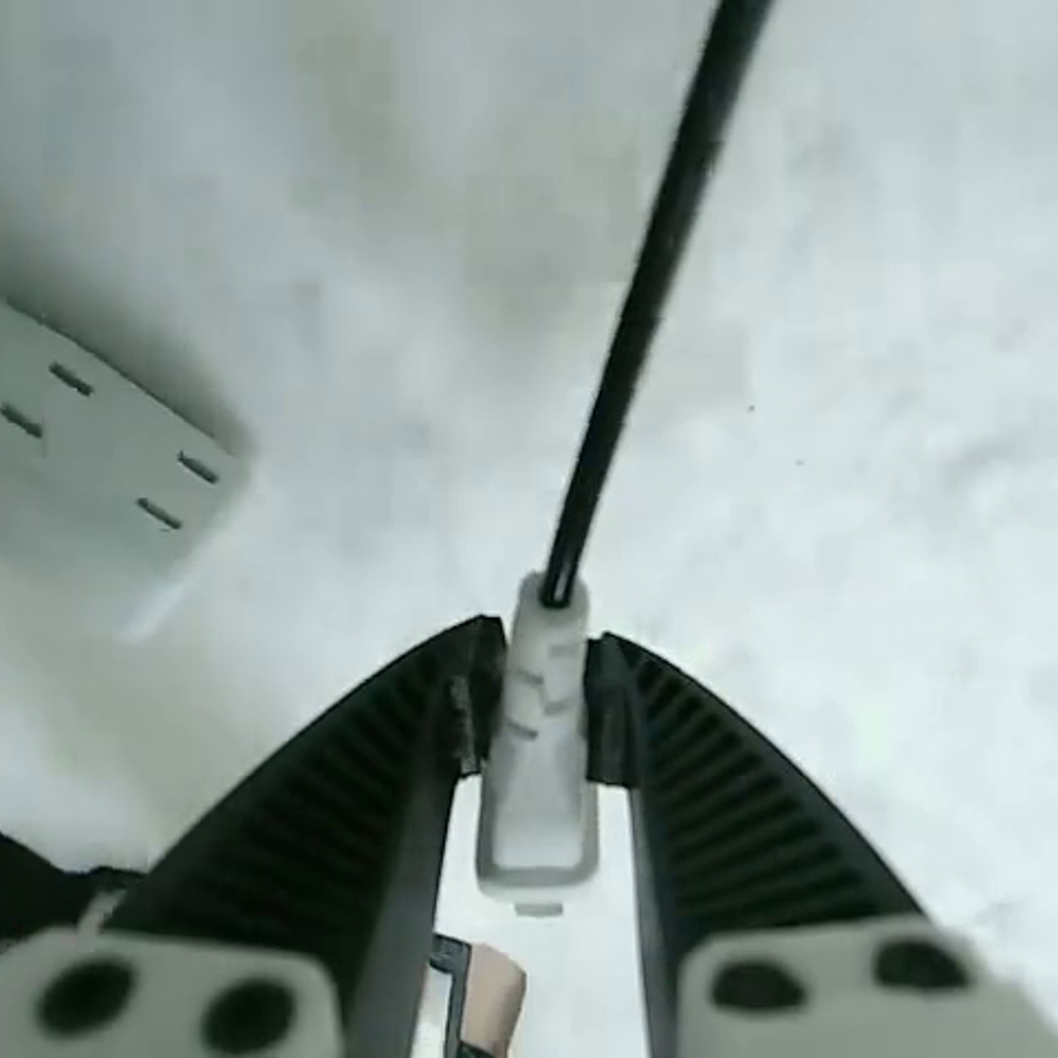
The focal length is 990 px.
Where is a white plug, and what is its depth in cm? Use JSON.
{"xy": [538, 827], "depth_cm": 12.6}
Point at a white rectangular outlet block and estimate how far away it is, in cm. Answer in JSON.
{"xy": [5, 430], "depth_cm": 13.9}
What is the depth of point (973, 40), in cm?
11.4
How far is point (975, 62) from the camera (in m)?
0.115
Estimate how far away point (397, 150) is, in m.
0.131
